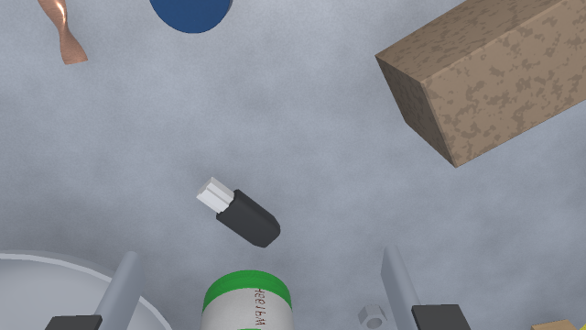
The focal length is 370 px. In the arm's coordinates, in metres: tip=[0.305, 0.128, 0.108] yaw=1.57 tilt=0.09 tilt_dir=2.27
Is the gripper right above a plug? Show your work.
Plug: at (240, 213)
Going straight down, the gripper lands at: (260, 202)
Error right in the picture ≈ -0.011 m
Error up in the picture ≈ 0.002 m
Picture right, in the arm's axes = (cos(yaw), sin(yaw)) = (cos(1.57), sin(1.57)) = (0.001, 1.000)
Picture up, in the arm's axes = (-sin(yaw), cos(yaw)) = (-1.000, 0.001)
Move = error right · picture right + error up · picture up = -0.011 · (0.001, 1.000) + 0.002 · (-1.000, 0.001) = (-0.002, -0.011) m
Goal = tip + move = (0.305, 0.128) + (-0.002, -0.011) = (0.303, 0.117) m
Distance to move = √((-0.002)² + (-0.011)²) = 0.011 m
Lined up (within 0.02 m)? 0.011 < 0.02, so yes
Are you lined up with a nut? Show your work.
Nut: at (374, 322)
Going straight down, the gripper lands at: (260, 202)
Error right in the picture ≈ 0.072 m
Error up in the picture ≈ -0.099 m
Picture right, in the arm's axes = (cos(yaw), sin(yaw)) = (cos(1.57), sin(1.57)) = (0.001, 1.000)
Picture up, in the arm's axes = (-sin(yaw), cos(yaw)) = (-1.000, 0.001)
Move = error right · picture right + error up · picture up = 0.072 · (0.001, 1.000) + (-0.099) · (-1.000, 0.001) = (0.099, 0.072) m
Goal = tip + move = (0.305, 0.128) + (0.099, 0.072) = (0.404, 0.200) m
Distance to move = √(0.099² + 0.072²) = 0.122 m
Lined up (within 0.02 m)? 0.122 ≥ 0.02, so no
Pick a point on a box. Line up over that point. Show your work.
Box: at (488, 72)
Going straight down, the gripper lands at: (260, 202)
Error right in the picture ≈ 0.080 m
Error up in the picture ≈ 0.080 m
Picture right, in the arm's axes = (cos(yaw), sin(yaw)) = (cos(1.57), sin(1.57)) = (0.001, 1.000)
Picture up, in the arm's axes = (-sin(yaw), cos(yaw)) = (-1.000, 0.001)
Move = error right · picture right + error up · picture up = 0.080 · (0.001, 1.000) + 0.080 · (-1.000, 0.001) = (-0.080, 0.080) m
Goal = tip + move = (0.305, 0.128) + (-0.080, 0.080) = (0.225, 0.208) m
Distance to move = √((-0.080)² + 0.080²) = 0.113 m
Lined up already (within 0.02 m)? 0.113 ≥ 0.02, so no
